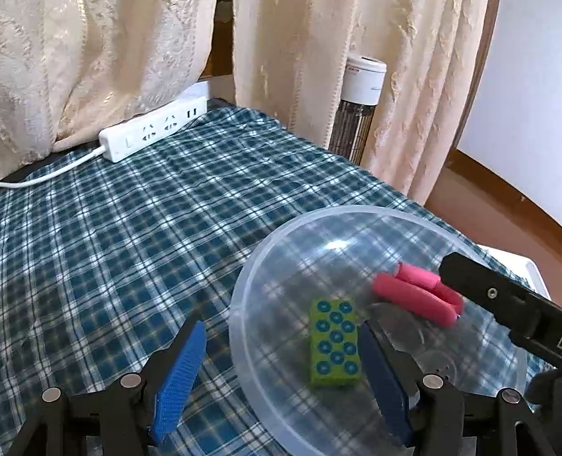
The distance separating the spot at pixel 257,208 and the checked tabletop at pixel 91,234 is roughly 173 millimetres.
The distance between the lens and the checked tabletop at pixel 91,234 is 247 millimetres.
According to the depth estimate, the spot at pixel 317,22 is 417 millimetres from the camera.
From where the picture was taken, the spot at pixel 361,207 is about 254 millimetres away.
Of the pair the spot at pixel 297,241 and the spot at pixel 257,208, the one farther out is the spot at pixel 257,208.
